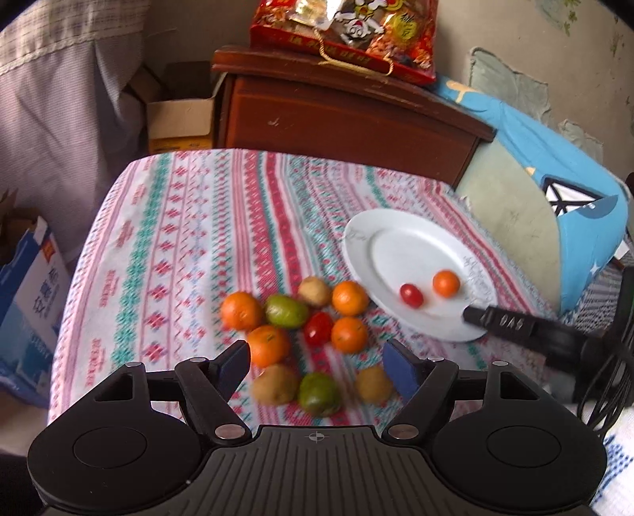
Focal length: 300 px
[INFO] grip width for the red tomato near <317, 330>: 2.2 centimetres
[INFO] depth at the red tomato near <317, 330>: 23.0 centimetres
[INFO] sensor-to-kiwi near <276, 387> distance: 17.6 centimetres
